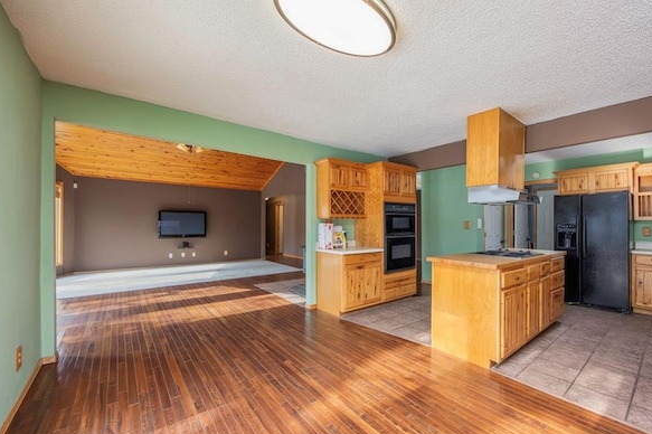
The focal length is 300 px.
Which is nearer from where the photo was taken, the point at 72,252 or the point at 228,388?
the point at 228,388

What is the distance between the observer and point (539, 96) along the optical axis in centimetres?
274

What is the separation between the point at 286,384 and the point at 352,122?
2857mm

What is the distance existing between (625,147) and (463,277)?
3.86 m

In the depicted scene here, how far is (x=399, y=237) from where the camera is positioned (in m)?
4.70

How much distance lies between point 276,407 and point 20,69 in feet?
9.53

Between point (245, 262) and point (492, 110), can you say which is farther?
point (245, 262)

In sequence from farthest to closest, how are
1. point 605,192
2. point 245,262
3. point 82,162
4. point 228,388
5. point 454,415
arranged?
1. point 245,262
2. point 82,162
3. point 605,192
4. point 228,388
5. point 454,415

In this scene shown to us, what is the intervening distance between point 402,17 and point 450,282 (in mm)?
2307

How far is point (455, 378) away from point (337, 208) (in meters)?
2.69

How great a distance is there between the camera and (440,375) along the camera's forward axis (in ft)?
7.94

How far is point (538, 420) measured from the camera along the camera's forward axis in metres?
1.83

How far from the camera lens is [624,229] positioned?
4068 mm

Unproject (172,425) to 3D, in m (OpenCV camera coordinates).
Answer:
(-0.94, 1.29, 1.84)

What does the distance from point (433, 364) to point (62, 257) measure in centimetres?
823

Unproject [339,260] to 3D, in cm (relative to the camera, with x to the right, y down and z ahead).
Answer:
(19, 59, 407)

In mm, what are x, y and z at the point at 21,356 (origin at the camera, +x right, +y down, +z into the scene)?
(-2148, 986, 2146)

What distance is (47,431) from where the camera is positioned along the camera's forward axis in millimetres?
1811

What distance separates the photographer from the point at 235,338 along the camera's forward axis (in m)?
3.27

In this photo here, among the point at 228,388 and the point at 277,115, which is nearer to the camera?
the point at 228,388

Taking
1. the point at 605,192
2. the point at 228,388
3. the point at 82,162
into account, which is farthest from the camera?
the point at 82,162

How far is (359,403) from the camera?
2044 millimetres

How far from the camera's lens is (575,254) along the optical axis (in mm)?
4491
